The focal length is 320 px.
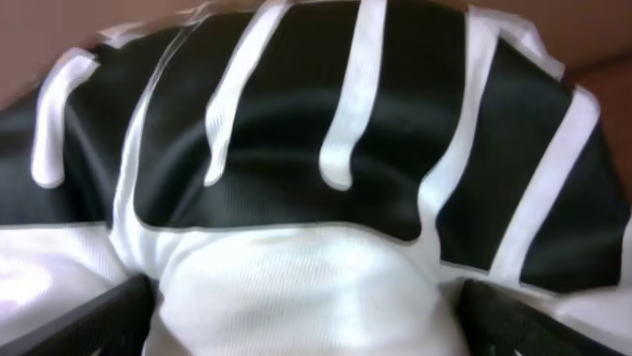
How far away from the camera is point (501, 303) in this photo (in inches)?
3.05

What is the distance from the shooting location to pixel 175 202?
0.277ft

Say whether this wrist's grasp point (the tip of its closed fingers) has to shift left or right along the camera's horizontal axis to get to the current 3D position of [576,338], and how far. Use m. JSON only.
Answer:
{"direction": "right", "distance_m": 0.050}

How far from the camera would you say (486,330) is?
0.08m

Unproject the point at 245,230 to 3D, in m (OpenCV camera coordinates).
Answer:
(-0.017, 0.013, 0.079)

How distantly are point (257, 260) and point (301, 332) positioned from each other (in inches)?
0.76

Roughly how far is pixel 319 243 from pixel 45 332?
5.6 centimetres

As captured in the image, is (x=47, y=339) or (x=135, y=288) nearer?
(x=47, y=339)

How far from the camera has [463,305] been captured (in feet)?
0.31

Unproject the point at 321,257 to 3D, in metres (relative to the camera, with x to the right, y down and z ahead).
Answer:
(0.002, 0.019, 0.075)

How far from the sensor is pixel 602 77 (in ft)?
0.75

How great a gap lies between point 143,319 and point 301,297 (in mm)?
50

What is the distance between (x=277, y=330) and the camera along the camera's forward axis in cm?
7.3

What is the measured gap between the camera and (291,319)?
0.241 ft

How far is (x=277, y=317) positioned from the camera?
0.242 feet

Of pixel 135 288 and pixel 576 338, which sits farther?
pixel 135 288

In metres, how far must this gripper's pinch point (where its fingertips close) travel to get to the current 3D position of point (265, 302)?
0.02

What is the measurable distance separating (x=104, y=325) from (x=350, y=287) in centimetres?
5.7

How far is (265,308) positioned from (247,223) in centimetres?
2.0

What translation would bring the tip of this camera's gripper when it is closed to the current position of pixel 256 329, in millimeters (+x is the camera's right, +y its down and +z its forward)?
(-13, 0, -21)

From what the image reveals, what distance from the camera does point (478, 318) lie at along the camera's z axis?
8.6 centimetres

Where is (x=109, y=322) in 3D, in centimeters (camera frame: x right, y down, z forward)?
(-4.8, 3.4, 7.4)
